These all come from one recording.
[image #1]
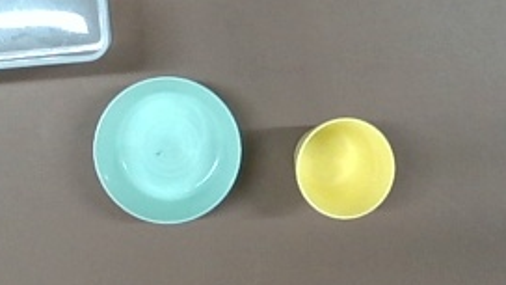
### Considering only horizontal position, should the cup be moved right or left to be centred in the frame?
left

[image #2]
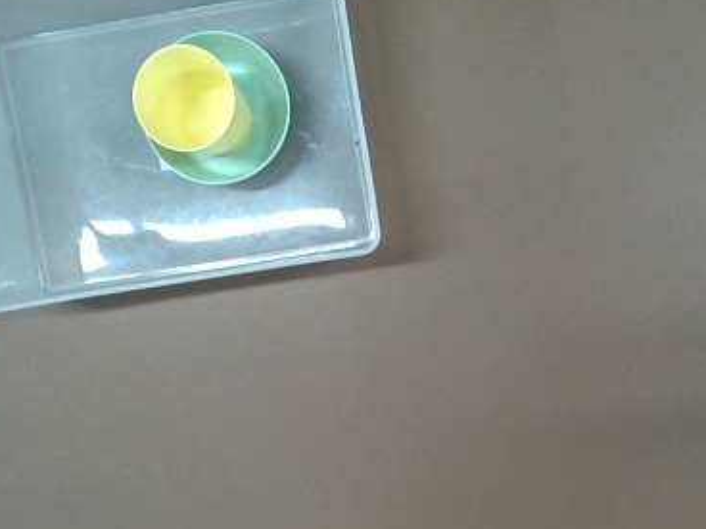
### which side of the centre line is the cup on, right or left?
left

